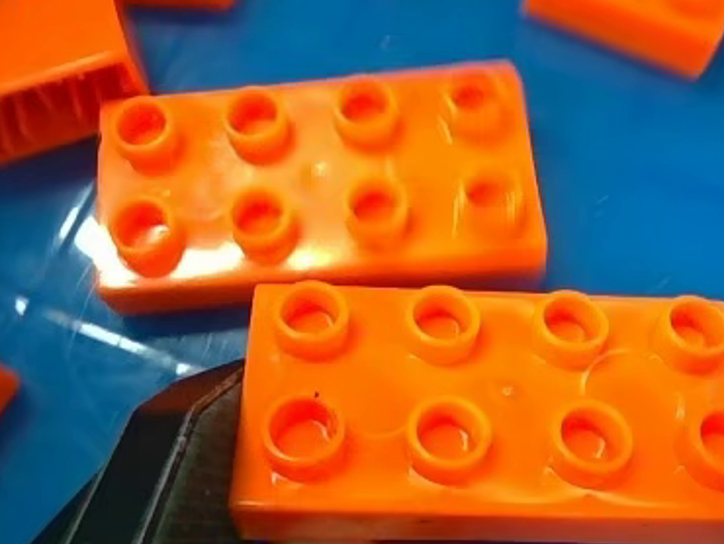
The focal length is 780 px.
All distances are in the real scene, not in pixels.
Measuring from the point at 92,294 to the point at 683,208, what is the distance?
0.089 metres

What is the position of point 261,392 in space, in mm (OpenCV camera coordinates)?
(-11, 13, 85)

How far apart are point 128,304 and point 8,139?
33 millimetres

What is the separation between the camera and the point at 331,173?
107 mm

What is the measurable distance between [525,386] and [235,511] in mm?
34

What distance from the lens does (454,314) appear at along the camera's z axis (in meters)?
0.090

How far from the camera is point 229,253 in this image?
103 mm

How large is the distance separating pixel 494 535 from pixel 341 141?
0.185 ft

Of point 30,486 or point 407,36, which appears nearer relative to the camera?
point 30,486

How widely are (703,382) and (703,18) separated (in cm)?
6.4

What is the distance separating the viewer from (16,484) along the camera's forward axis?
99mm

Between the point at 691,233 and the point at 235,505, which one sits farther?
the point at 691,233

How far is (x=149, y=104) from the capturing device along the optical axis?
0.108m

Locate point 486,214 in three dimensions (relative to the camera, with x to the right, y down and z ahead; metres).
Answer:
(0.016, -0.008, 0.103)

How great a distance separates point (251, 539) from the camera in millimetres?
82

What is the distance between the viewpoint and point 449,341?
0.280ft

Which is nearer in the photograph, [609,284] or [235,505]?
[235,505]

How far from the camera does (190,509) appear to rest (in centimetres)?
6.8

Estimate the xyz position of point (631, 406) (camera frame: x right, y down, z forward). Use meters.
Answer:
(0.030, 0.015, 0.085)

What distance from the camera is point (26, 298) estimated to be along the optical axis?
11.0 centimetres
